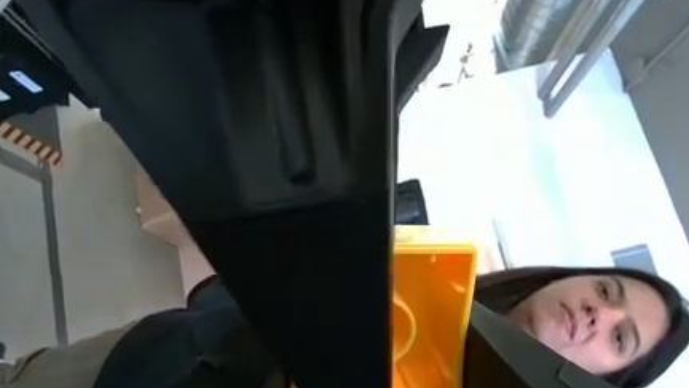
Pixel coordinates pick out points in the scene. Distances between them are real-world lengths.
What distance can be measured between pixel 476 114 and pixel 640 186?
110.0cm

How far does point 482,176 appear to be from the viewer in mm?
3396

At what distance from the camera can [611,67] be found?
353.1 cm

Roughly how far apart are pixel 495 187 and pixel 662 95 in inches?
41.87

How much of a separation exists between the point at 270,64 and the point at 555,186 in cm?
355.3

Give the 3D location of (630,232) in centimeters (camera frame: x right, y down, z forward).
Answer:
(173.8, 23.7, 319.0)

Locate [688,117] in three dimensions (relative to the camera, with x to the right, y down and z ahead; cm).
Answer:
(187.9, -41.4, 292.7)

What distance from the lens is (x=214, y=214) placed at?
6.0cm

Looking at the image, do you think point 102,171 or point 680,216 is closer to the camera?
point 102,171

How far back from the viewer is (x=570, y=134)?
3.44m

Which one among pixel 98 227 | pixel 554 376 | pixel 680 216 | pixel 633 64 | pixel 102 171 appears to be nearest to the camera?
pixel 554 376

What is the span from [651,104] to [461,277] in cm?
367.2

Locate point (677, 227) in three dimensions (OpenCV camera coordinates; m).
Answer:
(1.982, 0.204, 3.138)

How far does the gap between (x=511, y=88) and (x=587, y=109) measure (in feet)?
1.65

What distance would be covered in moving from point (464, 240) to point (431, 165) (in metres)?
3.42

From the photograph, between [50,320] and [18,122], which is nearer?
[50,320]

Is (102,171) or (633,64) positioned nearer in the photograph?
(102,171)

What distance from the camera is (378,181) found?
59 millimetres

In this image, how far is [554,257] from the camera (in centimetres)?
321.2

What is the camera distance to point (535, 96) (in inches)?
139.62

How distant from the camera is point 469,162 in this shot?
135.20 inches

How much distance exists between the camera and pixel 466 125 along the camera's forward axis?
351.9cm

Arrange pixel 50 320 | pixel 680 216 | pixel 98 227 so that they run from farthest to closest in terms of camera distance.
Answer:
pixel 680 216
pixel 98 227
pixel 50 320
